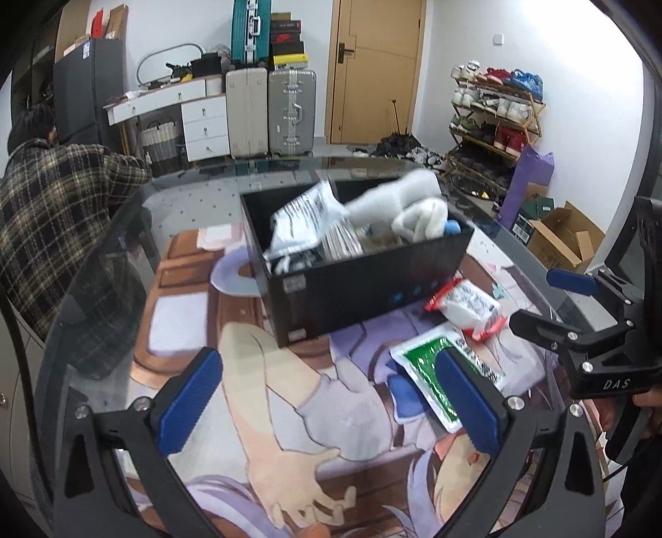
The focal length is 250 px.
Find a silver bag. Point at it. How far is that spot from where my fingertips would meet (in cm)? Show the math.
Where the fingertips would meet: pixel (329, 341), depth: about 13.1 cm
Silver bag: pixel (306, 219), depth: about 19.2 cm
Forward = object depth - fingertip depth = 19.2 - 13.1 = 6.1 cm
Right of the fingertips: about -1.7 cm
Down from the fingertips: about -7.8 cm
Total distance = sqrt(forward^2 + right^2 + down^2) = sqrt(6.1^2 + (-1.7)^2 + (-7.8)^2) = 10.0 cm
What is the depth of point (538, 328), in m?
0.12
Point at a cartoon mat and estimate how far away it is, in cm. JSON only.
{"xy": [290, 418], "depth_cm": 14.5}
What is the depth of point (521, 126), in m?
0.93
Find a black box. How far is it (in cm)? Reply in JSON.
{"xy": [364, 285], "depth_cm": 17.4}
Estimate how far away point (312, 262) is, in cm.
17.8
